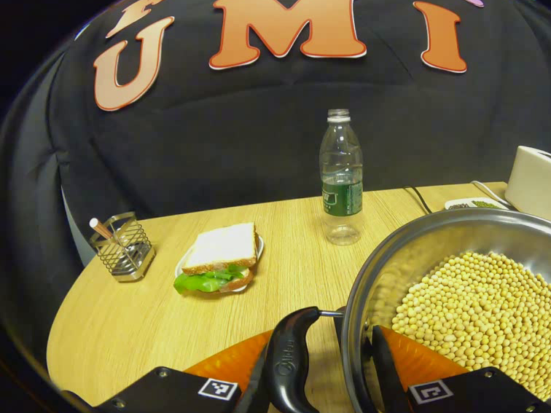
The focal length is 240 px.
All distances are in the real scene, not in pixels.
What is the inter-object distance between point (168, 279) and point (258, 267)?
0.549 ft

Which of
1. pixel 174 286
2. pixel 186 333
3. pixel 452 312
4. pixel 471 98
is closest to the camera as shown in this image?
pixel 452 312

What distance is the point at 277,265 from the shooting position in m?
0.338

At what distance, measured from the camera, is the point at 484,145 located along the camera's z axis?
1.564 ft

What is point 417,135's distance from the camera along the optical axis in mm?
505

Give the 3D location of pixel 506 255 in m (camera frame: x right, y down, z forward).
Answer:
(0.230, 0.053, 0.144)

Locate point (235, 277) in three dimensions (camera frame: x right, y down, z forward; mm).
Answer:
(-57, 107, 302)

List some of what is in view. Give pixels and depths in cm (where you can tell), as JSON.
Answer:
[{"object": "black side handle", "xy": [291, 365], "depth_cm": 8.5}, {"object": "pot", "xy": [487, 307], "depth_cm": 11.6}, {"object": "plate", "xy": [261, 248]}, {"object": "wire holder", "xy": [124, 248]}, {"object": "plastic water bottle", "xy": [341, 175]}]

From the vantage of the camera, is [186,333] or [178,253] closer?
[186,333]

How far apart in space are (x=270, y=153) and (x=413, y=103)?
39.5 centimetres

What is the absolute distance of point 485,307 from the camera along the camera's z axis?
0.118m

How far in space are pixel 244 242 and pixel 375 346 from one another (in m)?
0.270

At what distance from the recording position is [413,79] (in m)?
0.423

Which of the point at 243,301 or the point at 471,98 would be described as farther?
the point at 471,98

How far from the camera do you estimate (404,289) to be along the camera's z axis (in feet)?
0.544

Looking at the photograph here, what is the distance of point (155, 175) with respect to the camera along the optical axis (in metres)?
0.647

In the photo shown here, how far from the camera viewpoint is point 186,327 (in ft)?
0.853

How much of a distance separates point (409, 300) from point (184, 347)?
0.269m
